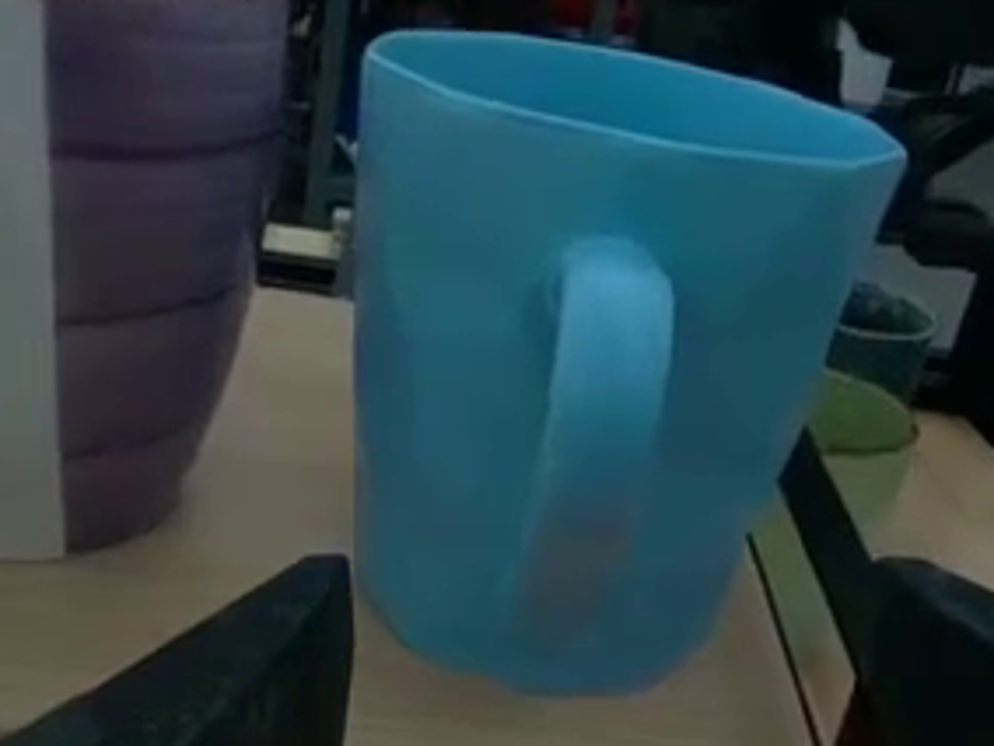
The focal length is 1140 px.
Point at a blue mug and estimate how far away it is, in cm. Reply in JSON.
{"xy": [593, 355], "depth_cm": 13.6}
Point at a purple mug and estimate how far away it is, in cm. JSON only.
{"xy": [1, 222], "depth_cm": 16.2}
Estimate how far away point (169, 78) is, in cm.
16.5
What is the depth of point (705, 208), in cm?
15.3
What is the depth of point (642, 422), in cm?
13.7
